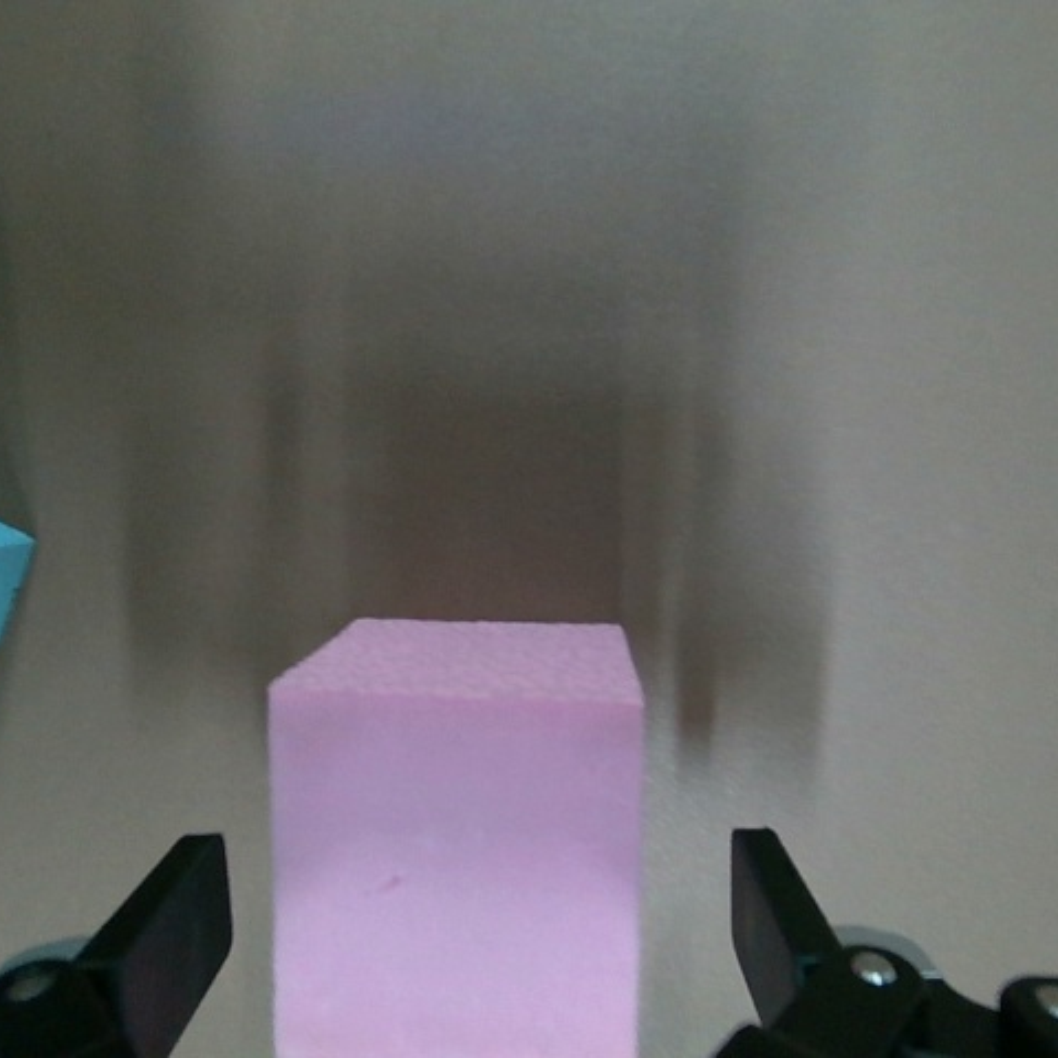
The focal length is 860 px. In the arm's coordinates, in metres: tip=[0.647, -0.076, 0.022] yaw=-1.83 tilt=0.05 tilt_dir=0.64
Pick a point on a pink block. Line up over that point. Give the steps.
Pink block: pixel (457, 761)
Spot straight below the gripper: (482, 842)
Error right in the picture ≈ 0.000 m
Error up in the picture ≈ 0.028 m
Picture right, in the arm's axes = (cos(yaw), sin(yaw)) = (cos(-1.83), sin(-1.83)) = (-0.256, -0.967)
Picture up, in the arm's axes = (-sin(yaw), cos(yaw)) = (0.967, -0.256)
Move = error right × picture right + error up × picture up = 0.000 × (-0.256, -0.967) + 0.028 × (0.967, -0.256) = (0.027, -0.007) m
Goal = tip + move = (0.647, -0.076) + (0.027, -0.007) = (0.674, -0.083) m
Distance to move = √(0.027² + (-0.007)²) = 0.028 m
Lined up before the move (within 0.02 m)? 0.028 ≥ 0.02, so no
